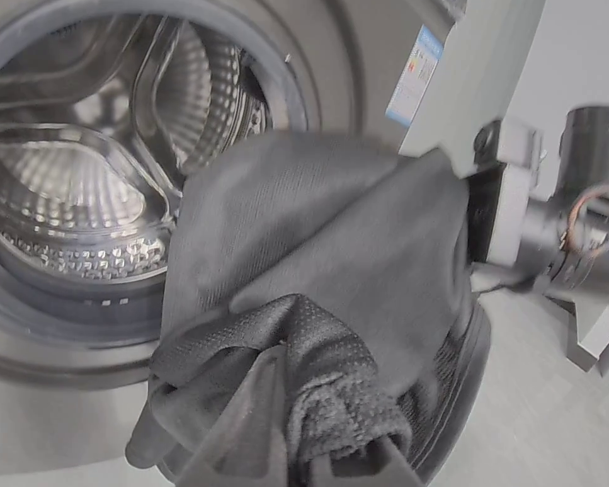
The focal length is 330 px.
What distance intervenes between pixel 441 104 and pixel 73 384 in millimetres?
1603

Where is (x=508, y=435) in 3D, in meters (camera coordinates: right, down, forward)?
(0.588, 0.581, 0.821)

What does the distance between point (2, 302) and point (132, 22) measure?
1.268 feet

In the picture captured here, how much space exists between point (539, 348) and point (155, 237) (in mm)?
1774

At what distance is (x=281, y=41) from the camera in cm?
22.8

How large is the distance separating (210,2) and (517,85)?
253.5 cm

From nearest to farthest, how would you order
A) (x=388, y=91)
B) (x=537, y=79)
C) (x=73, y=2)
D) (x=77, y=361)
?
1. (x=73, y=2)
2. (x=77, y=361)
3. (x=388, y=91)
4. (x=537, y=79)

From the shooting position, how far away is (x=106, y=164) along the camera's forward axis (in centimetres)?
45.3

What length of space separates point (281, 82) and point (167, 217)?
41.7 cm

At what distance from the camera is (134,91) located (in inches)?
15.92

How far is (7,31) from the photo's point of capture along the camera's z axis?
0.112m

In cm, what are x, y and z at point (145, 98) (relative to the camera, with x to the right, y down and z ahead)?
(-24.0, -21.1, 42.5)

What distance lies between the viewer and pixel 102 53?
1.144ft

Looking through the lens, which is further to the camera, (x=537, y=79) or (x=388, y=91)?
(x=537, y=79)

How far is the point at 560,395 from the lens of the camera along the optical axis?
1.097 meters

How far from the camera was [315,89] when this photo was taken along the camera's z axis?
0.277 meters

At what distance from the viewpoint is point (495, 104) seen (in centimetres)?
179.5

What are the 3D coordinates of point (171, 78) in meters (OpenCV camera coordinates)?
(-0.208, -0.252, 0.441)

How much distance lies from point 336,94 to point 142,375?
36.7cm

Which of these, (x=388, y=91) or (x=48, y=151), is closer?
(x=388, y=91)

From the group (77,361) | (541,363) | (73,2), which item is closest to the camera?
(73,2)

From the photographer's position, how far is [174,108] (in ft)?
1.565
